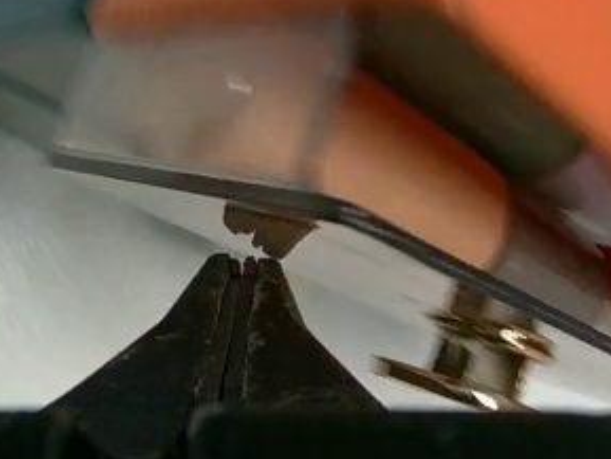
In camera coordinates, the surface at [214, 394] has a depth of 8.6 centimeters.
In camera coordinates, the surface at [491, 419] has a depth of 3.5 centimeters.
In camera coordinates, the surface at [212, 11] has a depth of 10.6 centimeters.
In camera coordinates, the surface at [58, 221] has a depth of 31.1 centimeters.
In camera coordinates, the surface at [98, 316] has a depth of 32.7 centimeters.
